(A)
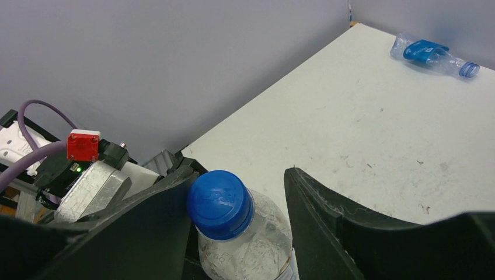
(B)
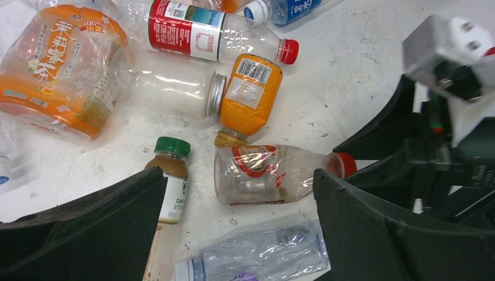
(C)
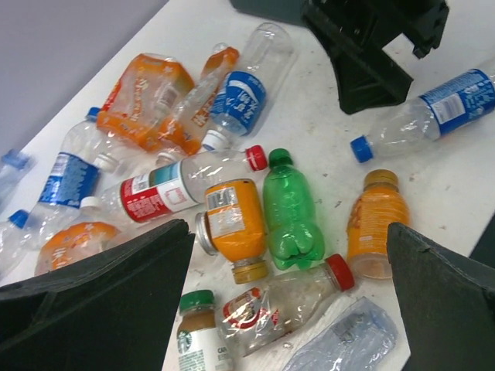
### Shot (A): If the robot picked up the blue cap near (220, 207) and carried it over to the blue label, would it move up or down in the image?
Up

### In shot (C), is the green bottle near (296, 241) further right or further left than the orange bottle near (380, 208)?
Left

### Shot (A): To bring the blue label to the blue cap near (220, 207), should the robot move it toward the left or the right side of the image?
Left

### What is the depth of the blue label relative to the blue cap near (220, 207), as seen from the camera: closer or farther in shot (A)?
Farther

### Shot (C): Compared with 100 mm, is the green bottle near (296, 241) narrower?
Yes

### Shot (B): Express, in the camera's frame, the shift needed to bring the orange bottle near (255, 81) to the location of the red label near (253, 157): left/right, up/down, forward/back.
Left: 3 mm, down: 83 mm, back: 47 mm

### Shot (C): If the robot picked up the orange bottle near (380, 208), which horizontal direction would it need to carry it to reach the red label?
Left

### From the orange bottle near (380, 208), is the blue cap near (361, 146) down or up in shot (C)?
Up

